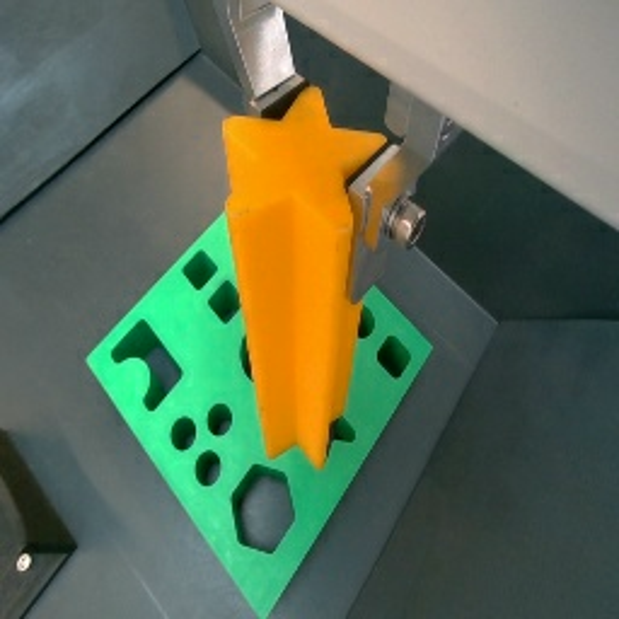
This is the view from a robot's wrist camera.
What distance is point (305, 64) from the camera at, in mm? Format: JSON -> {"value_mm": 448}
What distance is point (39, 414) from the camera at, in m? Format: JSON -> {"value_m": 0.373}
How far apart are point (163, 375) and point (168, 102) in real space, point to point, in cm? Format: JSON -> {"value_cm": 29.8}
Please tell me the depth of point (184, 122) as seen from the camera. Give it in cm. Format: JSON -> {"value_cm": 50.7}
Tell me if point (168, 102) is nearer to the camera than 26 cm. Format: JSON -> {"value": false}
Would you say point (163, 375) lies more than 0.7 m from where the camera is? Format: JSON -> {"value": false}
